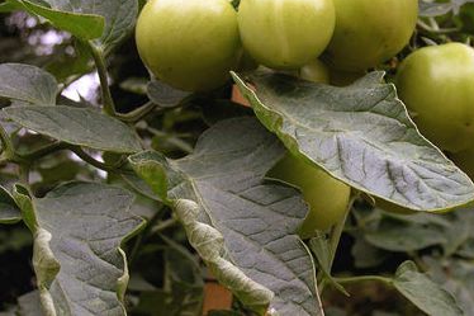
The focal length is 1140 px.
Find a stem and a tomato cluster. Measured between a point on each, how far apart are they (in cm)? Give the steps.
Stem: at (336, 240), depth ≈ 68.5 cm
Tomato cluster: at (337, 55), depth ≈ 64.1 cm
Gap in the image plane ≈ 11.0 cm
Depth gap = 68.5 - 64.1 = 4.4 cm
Straight-line distance = √(gap in the image plane² + depth gap²) = √(11.0² + 4.4²) = 11.8 cm
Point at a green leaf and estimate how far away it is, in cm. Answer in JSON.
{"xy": [360, 138], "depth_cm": 55.6}
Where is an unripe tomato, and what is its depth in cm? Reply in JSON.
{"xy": [368, 9], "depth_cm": 62.4}
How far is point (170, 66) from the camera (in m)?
0.613
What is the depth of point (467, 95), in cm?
64.8
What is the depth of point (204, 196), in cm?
56.7
